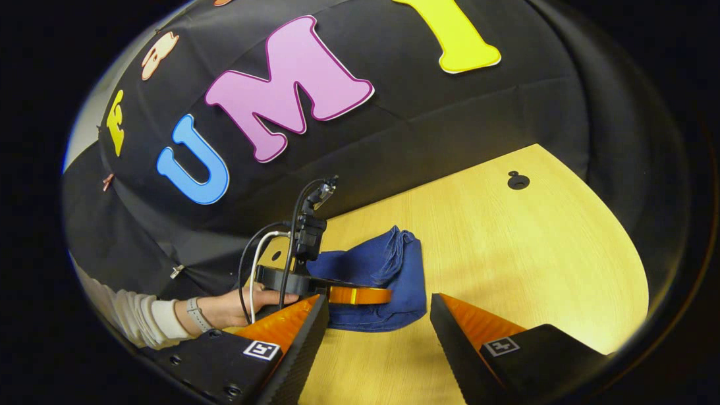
depth at the tabletop seen at [528, 253] - 0.253 m
depth of the spot at [267, 262] - 0.795 m
d(the tabletop seen at [528, 253], the spot at [343, 70]) - 0.528 m
depth separation the spot at [247, 342] to the spot at [244, 81] - 0.316 m
the spot at [343, 70] distance to camera - 0.364 m
